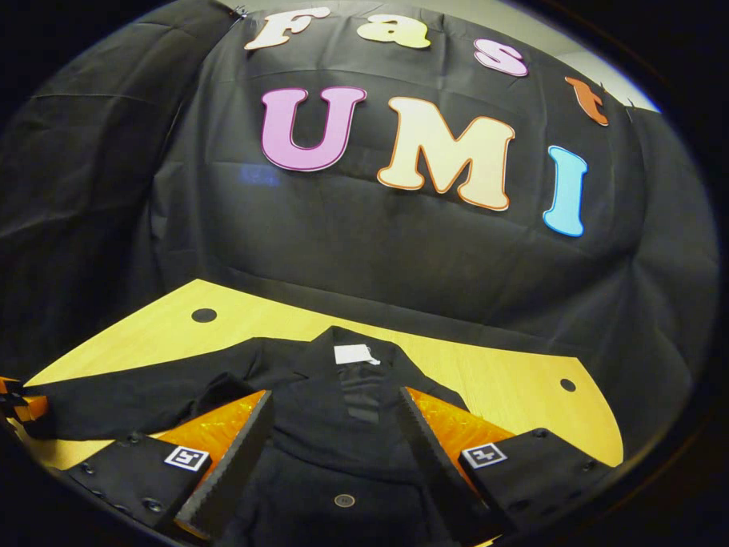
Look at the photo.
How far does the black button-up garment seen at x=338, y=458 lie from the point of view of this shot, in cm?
22.4 cm
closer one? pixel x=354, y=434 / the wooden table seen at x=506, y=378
Pixel x=354, y=434
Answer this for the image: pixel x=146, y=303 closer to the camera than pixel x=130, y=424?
No
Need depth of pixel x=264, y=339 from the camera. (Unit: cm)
40.9 cm
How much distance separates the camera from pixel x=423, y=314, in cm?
75.6 cm
